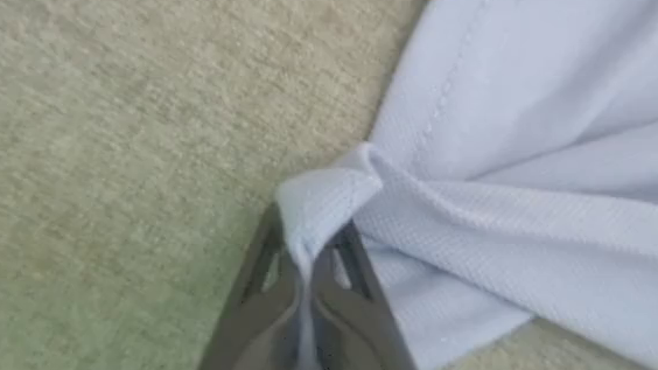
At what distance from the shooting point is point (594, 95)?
127 mm

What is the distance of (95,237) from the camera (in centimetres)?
10.4

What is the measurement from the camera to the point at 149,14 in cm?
10.3

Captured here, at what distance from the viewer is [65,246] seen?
0.339 ft

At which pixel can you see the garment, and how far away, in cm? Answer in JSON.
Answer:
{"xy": [648, 245], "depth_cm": 12.7}

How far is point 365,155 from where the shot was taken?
104 millimetres

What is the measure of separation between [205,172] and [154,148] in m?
0.01

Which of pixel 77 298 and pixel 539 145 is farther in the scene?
pixel 539 145

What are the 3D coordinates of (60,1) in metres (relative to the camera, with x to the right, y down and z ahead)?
(-0.049, -0.033, 0.099)

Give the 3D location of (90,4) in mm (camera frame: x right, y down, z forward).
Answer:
(-43, -33, 100)

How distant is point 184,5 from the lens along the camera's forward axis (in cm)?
10.5

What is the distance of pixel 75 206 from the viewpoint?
103 millimetres

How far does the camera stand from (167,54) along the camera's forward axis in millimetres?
105

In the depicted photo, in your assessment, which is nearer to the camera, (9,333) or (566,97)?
(9,333)

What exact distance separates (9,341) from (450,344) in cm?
8.8

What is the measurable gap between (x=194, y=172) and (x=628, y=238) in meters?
0.09

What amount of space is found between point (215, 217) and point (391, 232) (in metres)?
0.04
